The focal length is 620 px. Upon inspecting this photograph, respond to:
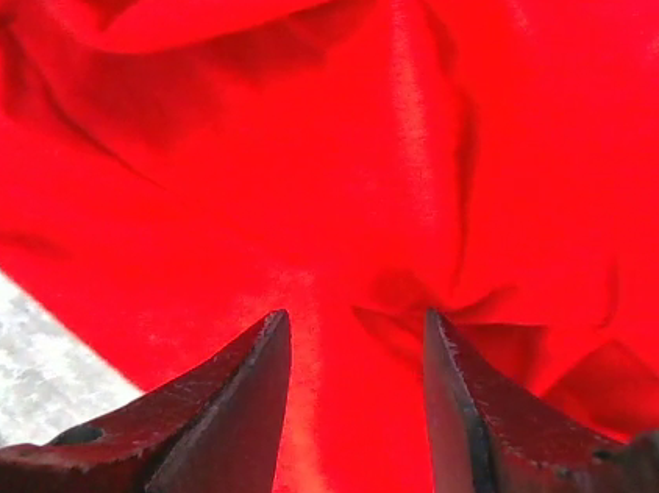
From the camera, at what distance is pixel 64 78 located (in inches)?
7.27

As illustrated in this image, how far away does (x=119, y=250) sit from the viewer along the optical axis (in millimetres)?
198

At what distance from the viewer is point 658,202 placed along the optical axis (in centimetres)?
12.6

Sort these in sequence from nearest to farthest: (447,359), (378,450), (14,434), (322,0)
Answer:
(447,359) → (322,0) → (378,450) → (14,434)

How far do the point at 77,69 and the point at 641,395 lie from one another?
175 millimetres

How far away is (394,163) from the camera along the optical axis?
143 millimetres

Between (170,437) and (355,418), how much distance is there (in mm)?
109

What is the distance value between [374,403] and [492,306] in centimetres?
5.2

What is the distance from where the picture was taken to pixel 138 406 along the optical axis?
9.1 cm

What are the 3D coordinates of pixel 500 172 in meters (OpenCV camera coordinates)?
(0.038, -0.017, 0.135)

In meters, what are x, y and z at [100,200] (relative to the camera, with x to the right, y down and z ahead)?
(-0.070, -0.014, 0.193)

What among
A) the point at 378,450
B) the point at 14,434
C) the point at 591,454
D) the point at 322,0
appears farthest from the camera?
the point at 14,434

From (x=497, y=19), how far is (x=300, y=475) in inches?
5.55

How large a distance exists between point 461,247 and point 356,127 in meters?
0.04

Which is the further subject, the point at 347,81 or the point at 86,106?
the point at 86,106

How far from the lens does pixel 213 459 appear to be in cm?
8.5

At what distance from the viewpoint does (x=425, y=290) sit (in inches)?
5.80

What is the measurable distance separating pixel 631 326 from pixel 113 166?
0.487ft

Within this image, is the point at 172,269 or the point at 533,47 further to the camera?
the point at 172,269

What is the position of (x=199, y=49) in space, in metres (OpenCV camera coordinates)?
(-0.034, -0.052, 0.164)

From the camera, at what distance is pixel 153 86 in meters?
0.18

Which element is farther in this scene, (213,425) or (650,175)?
(650,175)

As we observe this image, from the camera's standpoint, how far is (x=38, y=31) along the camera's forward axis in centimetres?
18.4
